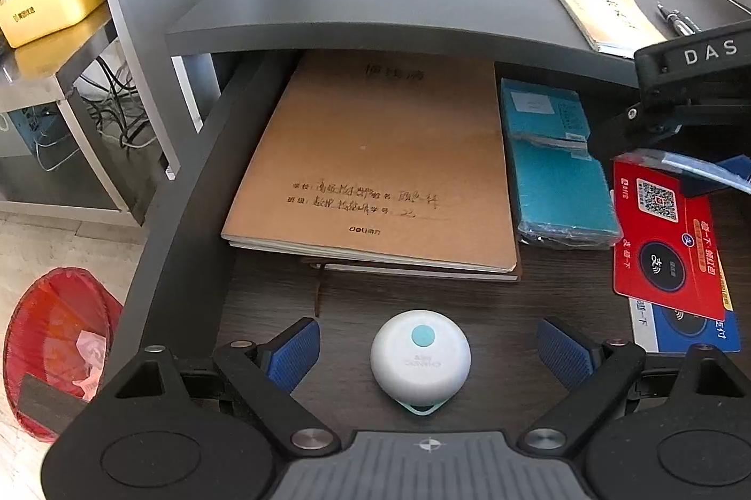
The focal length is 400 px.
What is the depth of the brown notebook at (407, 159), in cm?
31.6
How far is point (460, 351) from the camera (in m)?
0.238
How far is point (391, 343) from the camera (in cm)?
23.6
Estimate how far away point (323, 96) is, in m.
0.333
